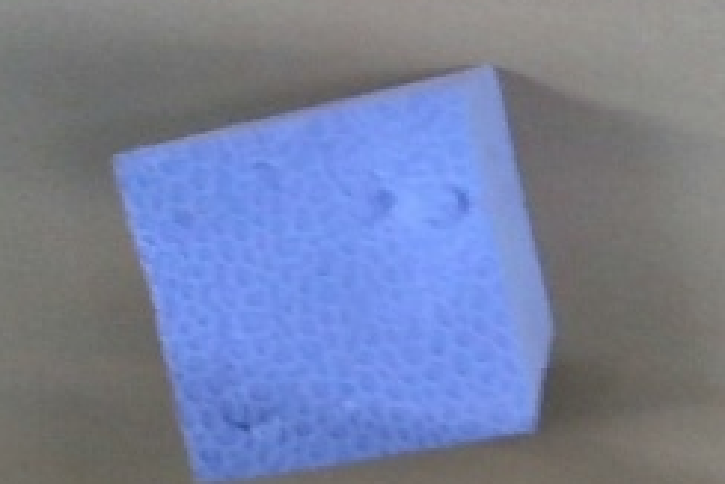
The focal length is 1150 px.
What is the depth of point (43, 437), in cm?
26.4
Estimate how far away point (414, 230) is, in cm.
18.6
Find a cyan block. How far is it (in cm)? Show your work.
Position in the image: (337, 256)
Endpoints: (304, 111), (383, 456)
Size in pixels = sqrt((383 - 304)^2 + (456 - 111)^2) = 354 px
Physical size: about 5.9 cm
Distance from the camera = focal length * physical size / size in pixels = 1150 * 5.9 / 354 = 19.2 cm
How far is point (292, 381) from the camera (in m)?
0.191
